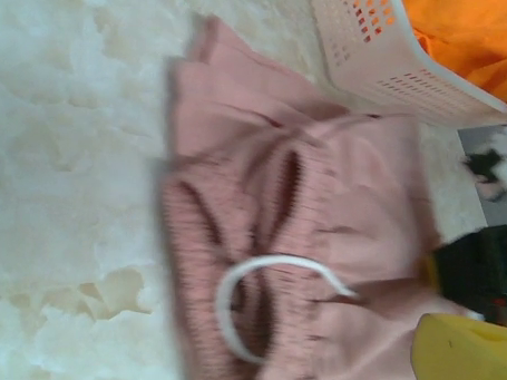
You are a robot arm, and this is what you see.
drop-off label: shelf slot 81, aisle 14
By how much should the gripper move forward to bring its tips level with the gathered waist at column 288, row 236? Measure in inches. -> About 5.8 inches, forward only.
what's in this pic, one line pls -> A slightly blurry wrist-camera view of a crumpled pink garment on a marbled surface, next to a light pink basket holding something orange.
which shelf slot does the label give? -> slot 81
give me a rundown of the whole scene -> A crumpled pink garment with a gathered elastic band and a white cord loop lies on a pale, marbled surface. A light pink perforated basket with bright orange fabric inside sits at the top right. Black and yellow parts, likely the gripper, come in from the lower right.
